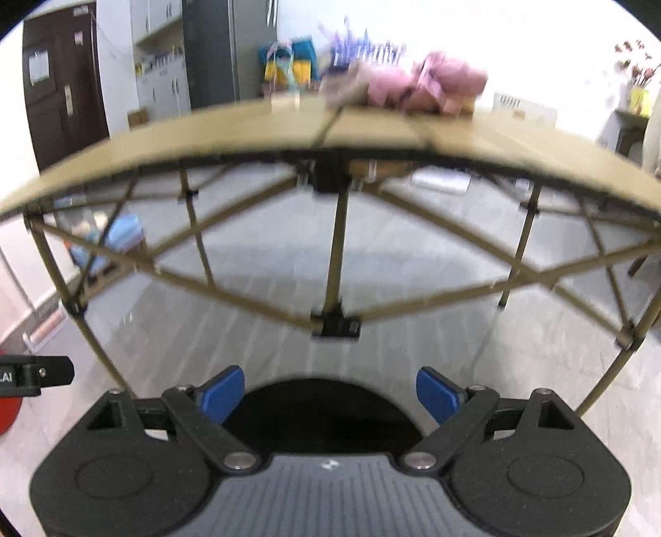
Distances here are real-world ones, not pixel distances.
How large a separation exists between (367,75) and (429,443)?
29.5 cm

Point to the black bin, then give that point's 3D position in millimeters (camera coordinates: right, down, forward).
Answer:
(326, 413), at (-7, 132, 335)

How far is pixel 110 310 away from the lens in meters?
0.794

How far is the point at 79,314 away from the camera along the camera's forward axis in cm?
33.9

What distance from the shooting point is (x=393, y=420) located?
0.279m

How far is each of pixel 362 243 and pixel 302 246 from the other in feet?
0.657

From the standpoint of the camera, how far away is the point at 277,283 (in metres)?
0.871

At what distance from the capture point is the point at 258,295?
0.828 meters

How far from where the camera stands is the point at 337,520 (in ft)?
0.133

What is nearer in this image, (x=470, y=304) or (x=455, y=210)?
(x=470, y=304)

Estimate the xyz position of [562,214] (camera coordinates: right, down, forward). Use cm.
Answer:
(44.4, -16.2, 45.7)

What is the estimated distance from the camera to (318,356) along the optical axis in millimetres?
667

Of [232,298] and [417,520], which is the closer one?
[417,520]

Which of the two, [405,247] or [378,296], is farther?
[405,247]

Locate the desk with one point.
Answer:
[289, 127]

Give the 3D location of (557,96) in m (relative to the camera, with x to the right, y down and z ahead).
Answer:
(1.419, -1.273, 1.215)

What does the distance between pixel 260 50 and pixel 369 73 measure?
221.1cm

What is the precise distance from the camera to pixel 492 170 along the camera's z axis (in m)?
0.127

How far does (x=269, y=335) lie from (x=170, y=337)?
268mm
